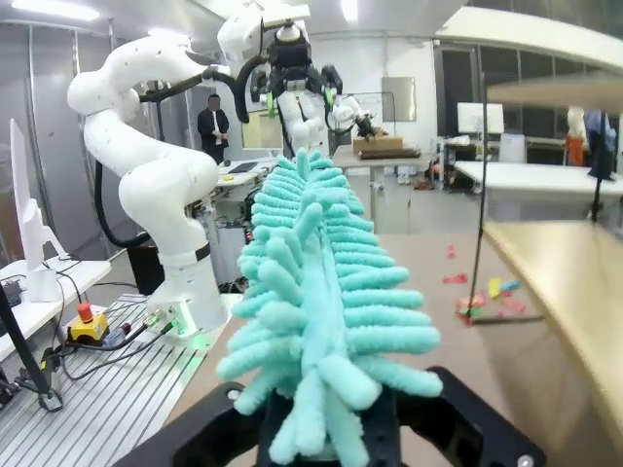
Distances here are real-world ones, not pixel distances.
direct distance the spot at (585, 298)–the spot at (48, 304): 104.1 centimeters
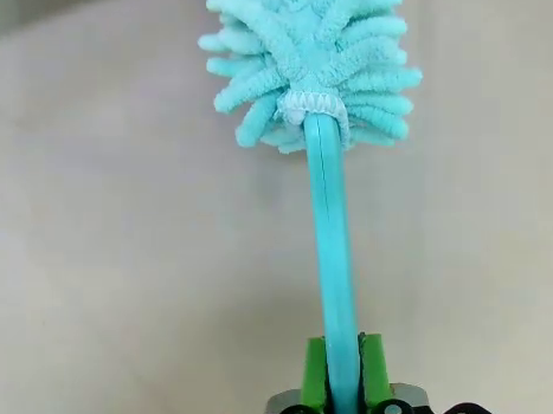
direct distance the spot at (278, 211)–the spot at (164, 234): 7.8 centimeters
